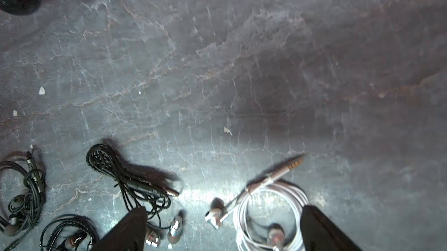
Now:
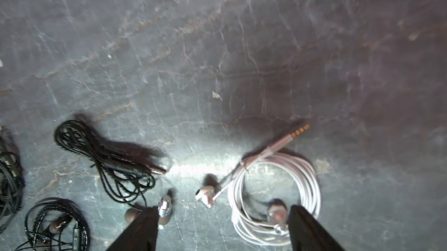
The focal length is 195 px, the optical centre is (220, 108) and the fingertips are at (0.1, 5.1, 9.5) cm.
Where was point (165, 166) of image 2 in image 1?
[178, 189]
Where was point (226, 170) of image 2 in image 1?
[232, 195]
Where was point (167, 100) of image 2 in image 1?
[185, 132]
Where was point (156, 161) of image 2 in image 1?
[171, 184]
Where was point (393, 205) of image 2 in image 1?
[374, 233]
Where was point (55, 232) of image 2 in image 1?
[70, 248]
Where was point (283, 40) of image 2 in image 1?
[282, 91]
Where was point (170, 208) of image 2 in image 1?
[181, 228]
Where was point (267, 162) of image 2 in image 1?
[268, 189]
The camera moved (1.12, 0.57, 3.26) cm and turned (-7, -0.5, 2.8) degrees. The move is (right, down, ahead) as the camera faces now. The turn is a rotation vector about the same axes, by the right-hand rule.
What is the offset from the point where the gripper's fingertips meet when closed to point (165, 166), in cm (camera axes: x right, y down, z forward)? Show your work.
Same point in image 1: (178, 189)
Lens distortion: small
Corrected for the turn = (178, 189) rotated by (7, 0.5, -2.8) degrees = (185, 164)
Parallax in x = 185 - 165 = 20 px
Pixels from centre = 185 - 220 = -35 px
Depth = (focal length * move right - pixels from centre * move ahead) / parallax = (195 * 1.12 - (-35) * 3.26) / 20 = (218.4 - (-114.1)) / 20 = 332.5 / 20 = 16.6 cm
Right of the camera: about -4.7 cm
Down from the camera: about 4.7 cm
Offset = (right, down, depth) - fingertips = (-4.7, 4.7, 16.6) - (0.1, 5.1, 9.5) = (-4.8, -0.4, 7.1) cm
Between the fingers? no
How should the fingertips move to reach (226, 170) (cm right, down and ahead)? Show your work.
Same point in image 1: (232, 195)
Lens distortion: small
Corrected for the turn = (232, 195) rotated by (7, 0.5, -2.8) degrees = (237, 167)
Parallax in x = 237 - 226 = 11 px
Pixels from centre = 237 - 220 = 17 px
Depth = (focal length * move right - pixels from centre * move ahead) / parallax = (195 * 1.12 - 17 * 3.26) / 11 = (218.4 - 55.42) / 11 = 162.98 / 11 = 14.8 cm
Right of the camera: about 0.5 cm
Down from the camera: about 4.4 cm
Offset = (right, down, depth) - fingertips = (0.5, 4.4, 14.8) - (0.1, 5.1, 9.5) = (0.4, -0.7, 5.3) cm
Between the fingers? no
